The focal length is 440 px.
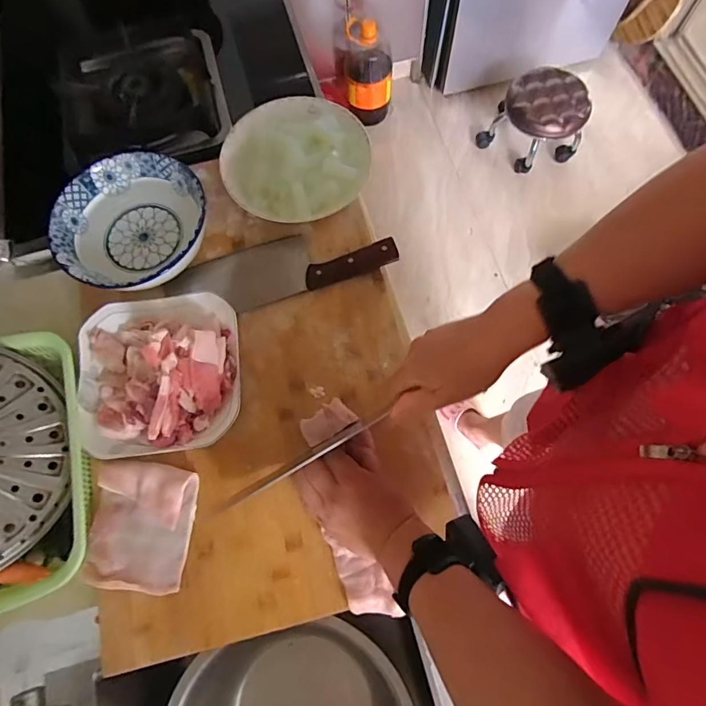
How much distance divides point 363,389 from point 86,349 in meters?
0.326

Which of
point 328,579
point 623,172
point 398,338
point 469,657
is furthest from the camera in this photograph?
point 623,172

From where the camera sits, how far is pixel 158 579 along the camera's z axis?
462 mm

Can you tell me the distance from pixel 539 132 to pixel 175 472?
1.499 m

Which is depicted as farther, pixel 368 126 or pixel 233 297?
pixel 368 126

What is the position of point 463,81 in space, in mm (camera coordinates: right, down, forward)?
(450, -1103, 1788)

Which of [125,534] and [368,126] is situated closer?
[125,534]

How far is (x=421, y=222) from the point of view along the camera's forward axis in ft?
4.997

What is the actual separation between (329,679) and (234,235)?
0.684 m

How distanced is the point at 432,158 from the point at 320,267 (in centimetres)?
126.5

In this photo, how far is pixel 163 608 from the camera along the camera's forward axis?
45.2 centimetres

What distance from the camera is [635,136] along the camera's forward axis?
157.0 centimetres

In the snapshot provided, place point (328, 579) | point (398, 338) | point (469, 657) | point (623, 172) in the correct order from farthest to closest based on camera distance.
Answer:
point (623, 172) → point (398, 338) → point (328, 579) → point (469, 657)

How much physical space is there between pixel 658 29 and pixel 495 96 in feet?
1.894

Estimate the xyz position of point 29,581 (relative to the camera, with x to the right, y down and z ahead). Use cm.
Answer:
(-31.8, 22.5, 43.3)

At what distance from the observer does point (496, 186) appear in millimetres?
1587

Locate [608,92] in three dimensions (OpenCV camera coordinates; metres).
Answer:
(0.952, -0.971, 1.639)

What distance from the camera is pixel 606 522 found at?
0.852ft

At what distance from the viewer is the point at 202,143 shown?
2.179 ft

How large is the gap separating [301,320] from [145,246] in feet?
0.758

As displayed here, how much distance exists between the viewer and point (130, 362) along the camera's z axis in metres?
0.509

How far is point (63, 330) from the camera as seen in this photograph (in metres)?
0.692

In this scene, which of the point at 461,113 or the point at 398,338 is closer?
the point at 398,338
